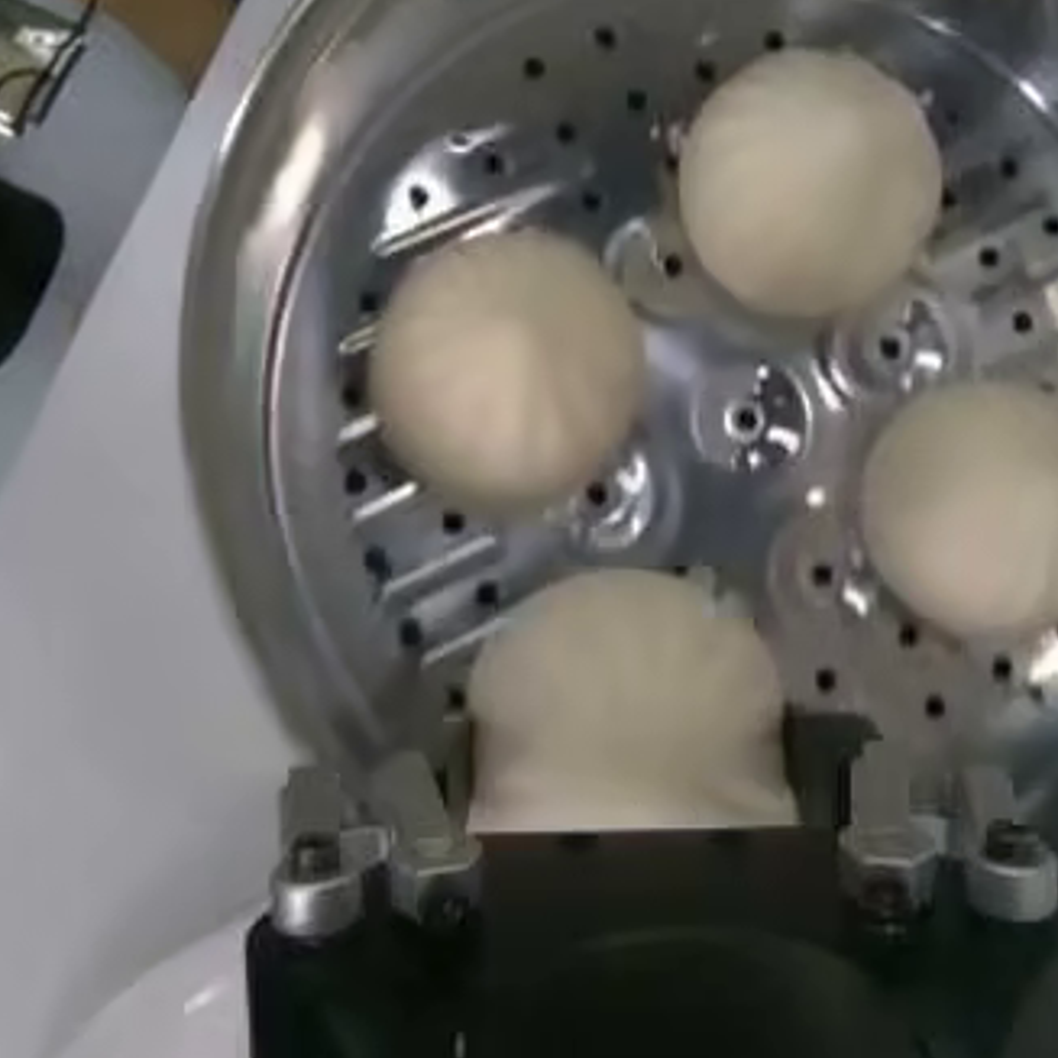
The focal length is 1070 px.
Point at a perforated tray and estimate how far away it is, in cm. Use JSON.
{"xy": [768, 415], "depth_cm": 31.9}
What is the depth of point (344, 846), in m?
0.15
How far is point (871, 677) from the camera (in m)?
0.31
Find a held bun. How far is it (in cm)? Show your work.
Position in the image: (629, 703)
Edges: (468, 702), (785, 695)
Apparent size = √((785 - 468)² + (702 - 695)²) = 317 px
Real size ≈ 6.9 cm
Distance = focal length × real size / apparent size = 1070 × 6.9 / 317 = 23.3 cm
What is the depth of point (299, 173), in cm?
27.0
